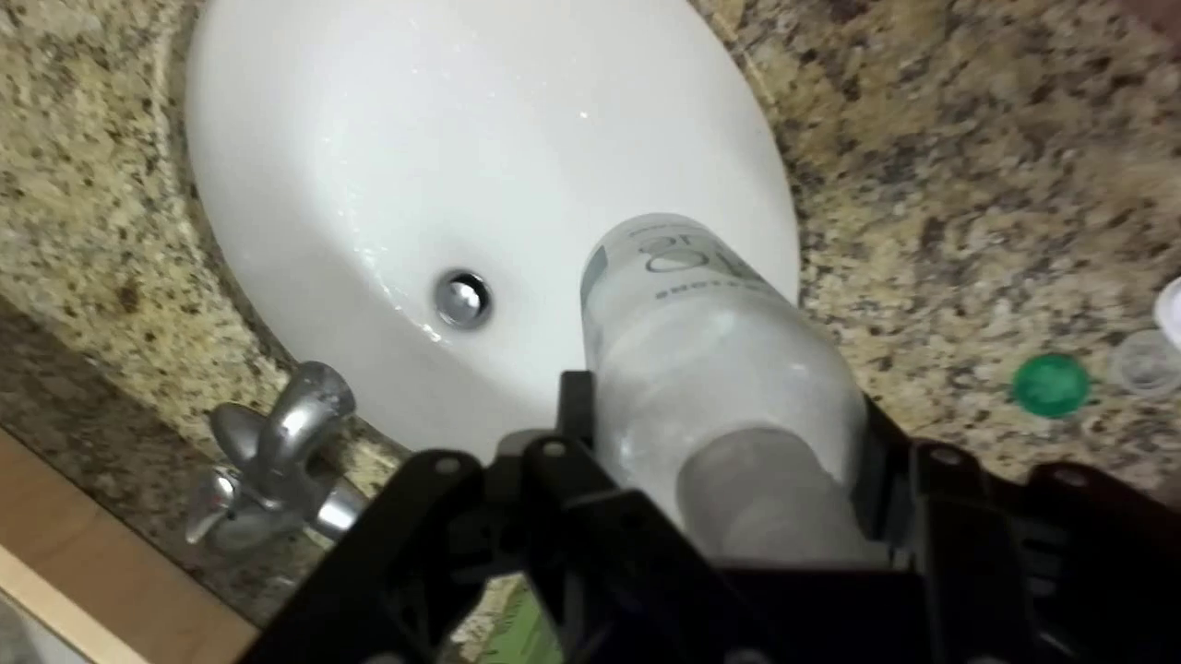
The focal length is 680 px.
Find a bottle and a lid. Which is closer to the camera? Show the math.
Bottle: at (710, 350), depth ≈ 14.0 cm
Lid: at (1052, 384), depth ≈ 34.5 cm
Comparison: 14.0 < 34.5
Answer: bottle
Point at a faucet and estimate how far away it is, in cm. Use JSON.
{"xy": [278, 452], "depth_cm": 39.7}
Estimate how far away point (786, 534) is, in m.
0.107
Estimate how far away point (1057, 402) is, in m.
0.347
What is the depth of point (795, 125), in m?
0.337
